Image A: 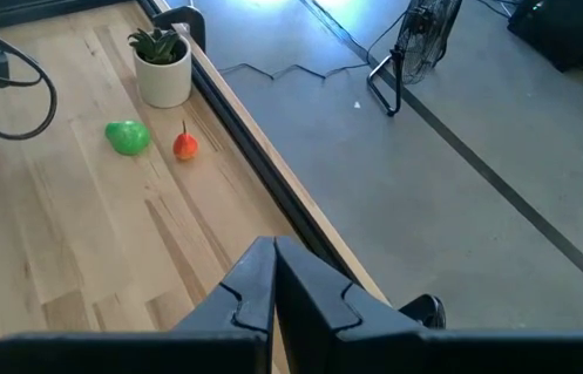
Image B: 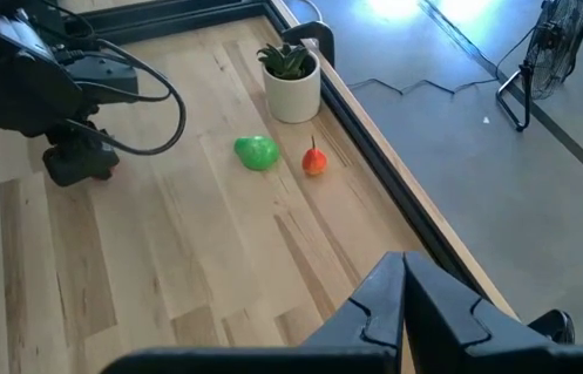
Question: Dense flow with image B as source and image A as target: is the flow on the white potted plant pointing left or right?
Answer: left

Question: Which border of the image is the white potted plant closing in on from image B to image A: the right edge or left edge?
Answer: left edge

